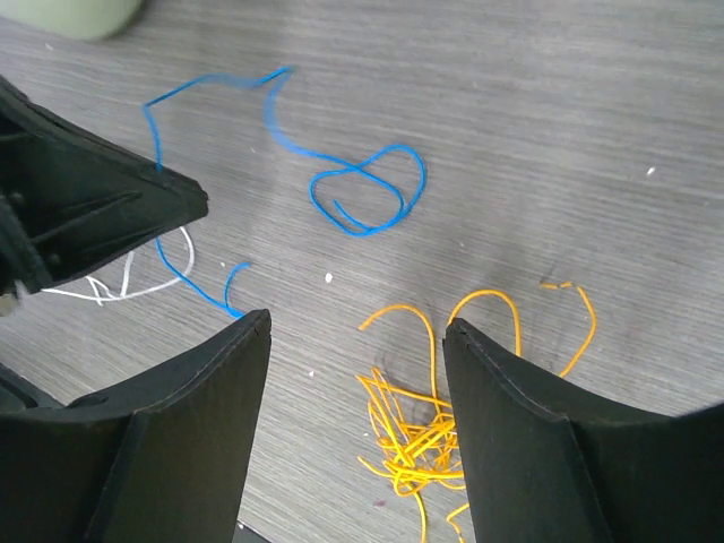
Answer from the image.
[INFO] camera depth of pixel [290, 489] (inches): 11.5
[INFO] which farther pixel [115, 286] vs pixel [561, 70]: pixel [115, 286]
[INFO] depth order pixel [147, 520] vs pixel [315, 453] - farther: pixel [315, 453]
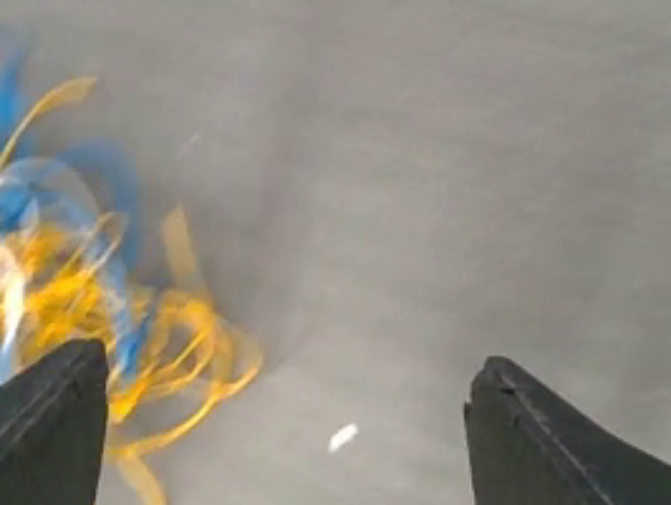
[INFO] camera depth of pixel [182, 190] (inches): 11.5
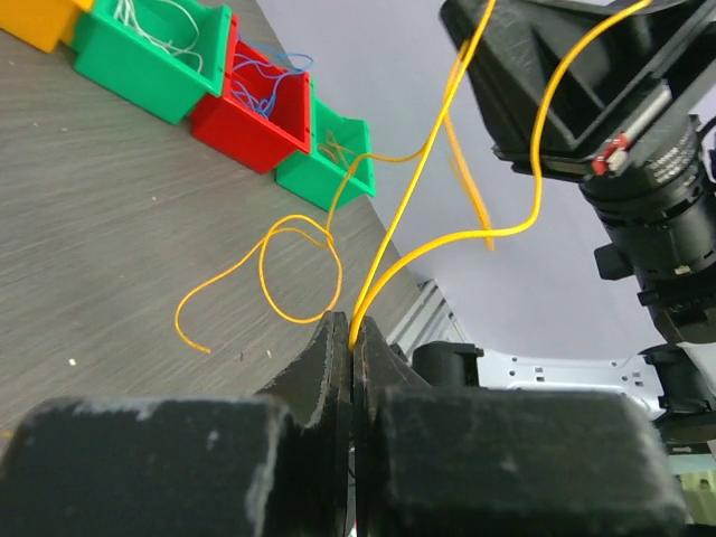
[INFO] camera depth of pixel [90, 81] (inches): 16.5
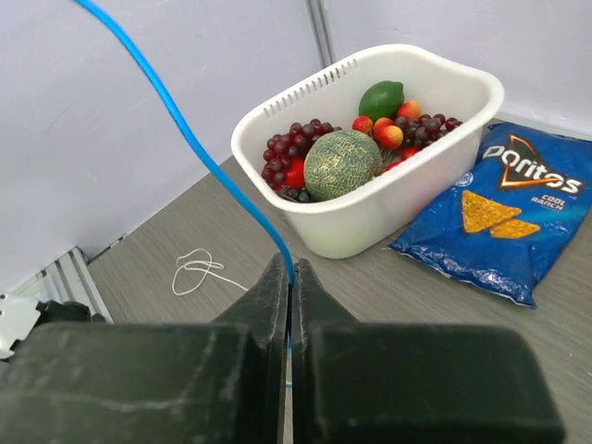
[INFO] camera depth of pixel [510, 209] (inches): 18.9
